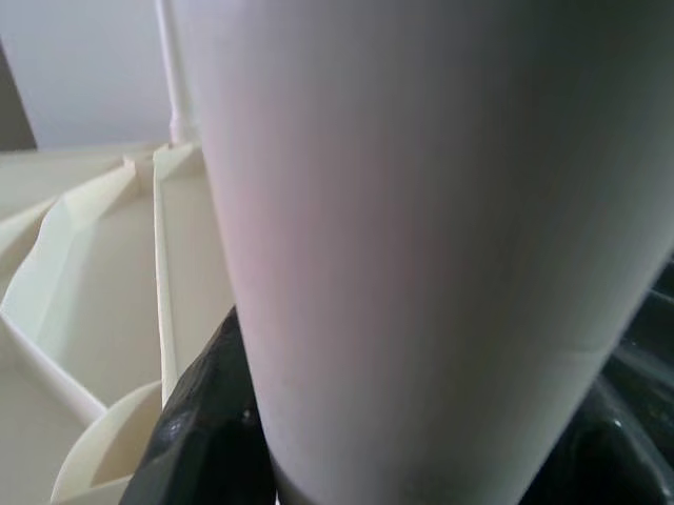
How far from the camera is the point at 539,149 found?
4.2 cm

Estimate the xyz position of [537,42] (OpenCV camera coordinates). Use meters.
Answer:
(0.018, -0.018, 0.038)

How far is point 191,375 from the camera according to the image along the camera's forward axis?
65 mm

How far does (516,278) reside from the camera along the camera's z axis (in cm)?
4.9

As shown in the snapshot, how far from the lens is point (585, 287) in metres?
0.052

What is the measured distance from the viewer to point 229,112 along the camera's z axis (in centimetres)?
5.3

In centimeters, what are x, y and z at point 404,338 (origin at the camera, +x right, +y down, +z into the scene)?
(0.8, 1.1, 5.3)

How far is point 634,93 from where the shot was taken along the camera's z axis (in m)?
0.040

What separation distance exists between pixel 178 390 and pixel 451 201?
1.88 inches

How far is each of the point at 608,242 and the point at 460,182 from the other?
0.81 inches

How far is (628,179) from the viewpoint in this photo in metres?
0.045

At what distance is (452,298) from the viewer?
1.95 inches

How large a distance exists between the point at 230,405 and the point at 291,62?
0.147 feet

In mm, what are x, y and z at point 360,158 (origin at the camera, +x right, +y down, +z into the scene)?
(2, -9, 44)

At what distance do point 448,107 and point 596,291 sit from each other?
0.031m

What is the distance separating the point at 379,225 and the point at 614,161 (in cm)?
2.5

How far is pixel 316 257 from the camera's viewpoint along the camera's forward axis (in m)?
0.051
